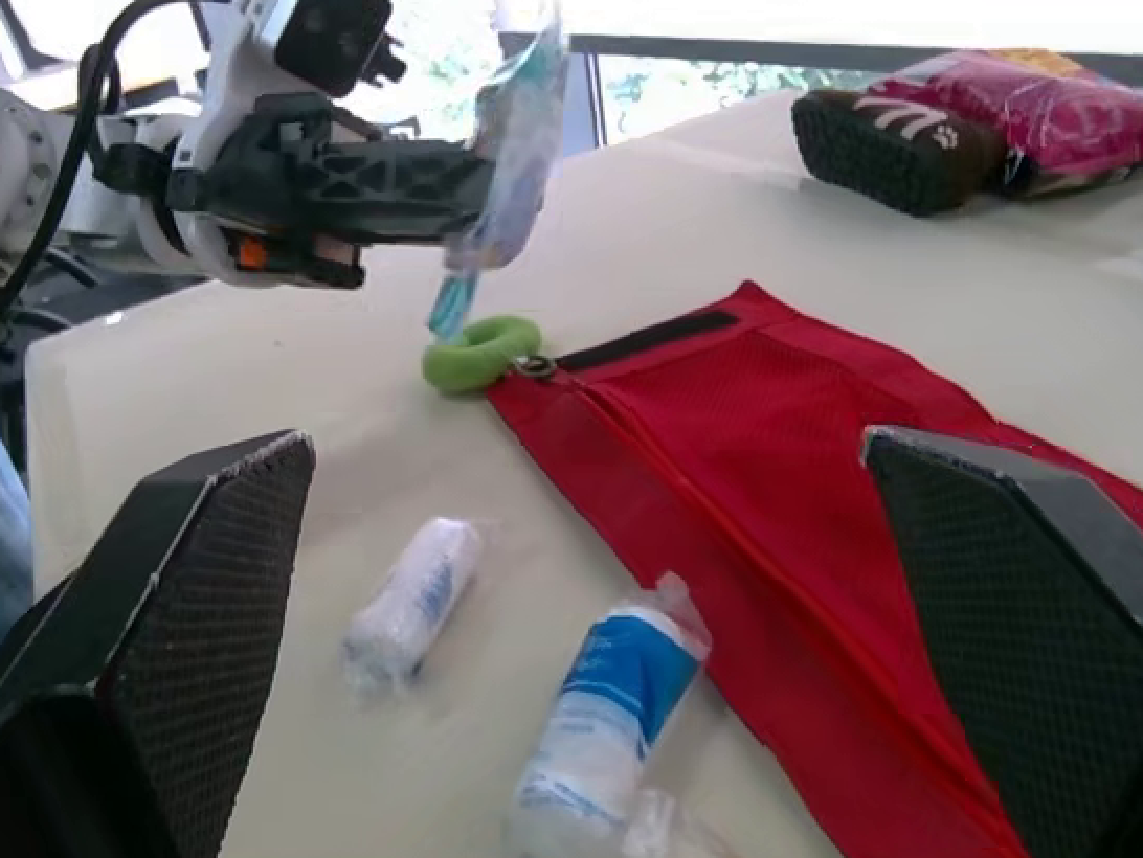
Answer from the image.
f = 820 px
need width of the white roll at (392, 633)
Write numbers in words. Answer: Three centimetres.
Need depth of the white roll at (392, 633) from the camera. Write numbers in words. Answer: Thirty centimetres.
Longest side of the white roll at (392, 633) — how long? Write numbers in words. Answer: Eight centimetres.
